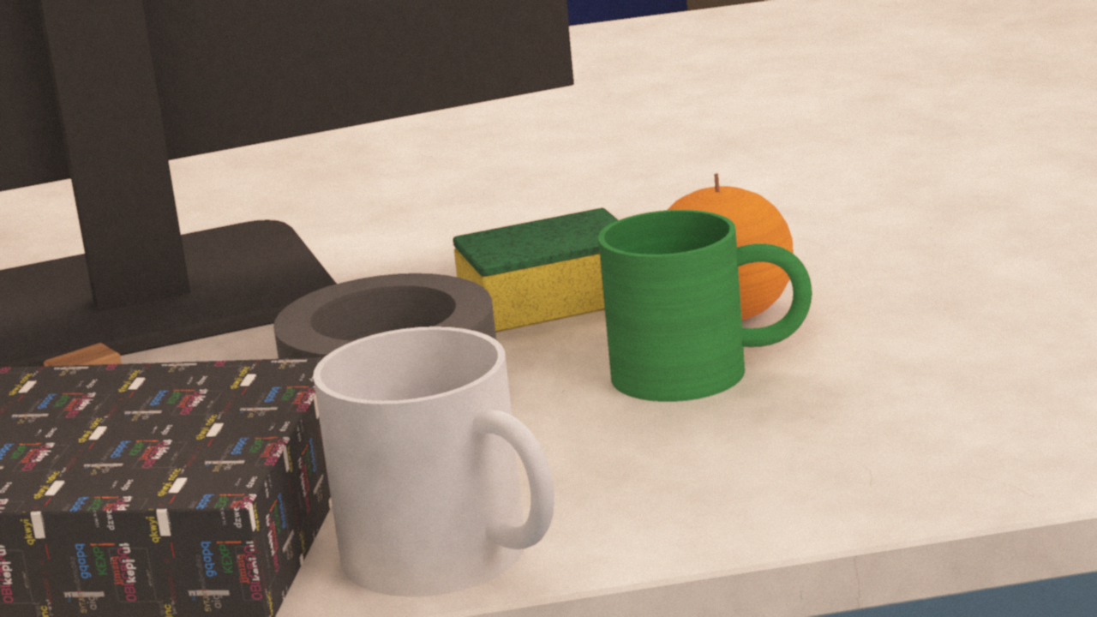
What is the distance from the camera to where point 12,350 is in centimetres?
119.2

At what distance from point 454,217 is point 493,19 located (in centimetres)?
14.5

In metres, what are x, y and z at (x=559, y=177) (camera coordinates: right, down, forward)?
(0.007, -0.089, 1.427)

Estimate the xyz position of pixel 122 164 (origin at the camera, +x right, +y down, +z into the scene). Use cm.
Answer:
(-24.6, -8.3, 121.5)

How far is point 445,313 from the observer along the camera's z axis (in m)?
1.113

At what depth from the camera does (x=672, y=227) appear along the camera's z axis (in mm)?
1102

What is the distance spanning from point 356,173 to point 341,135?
0.100 m

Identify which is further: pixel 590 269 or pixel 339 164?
pixel 339 164

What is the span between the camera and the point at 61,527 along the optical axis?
2.883ft

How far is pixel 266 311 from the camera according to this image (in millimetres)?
1216

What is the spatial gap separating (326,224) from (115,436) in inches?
17.86

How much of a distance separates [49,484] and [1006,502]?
0.418 meters

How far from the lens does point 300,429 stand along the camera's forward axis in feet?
3.092

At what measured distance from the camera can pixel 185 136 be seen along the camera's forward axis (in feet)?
4.100

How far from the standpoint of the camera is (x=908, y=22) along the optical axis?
5.661ft

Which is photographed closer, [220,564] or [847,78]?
[220,564]

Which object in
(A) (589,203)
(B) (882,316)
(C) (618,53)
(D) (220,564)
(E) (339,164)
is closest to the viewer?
(D) (220,564)
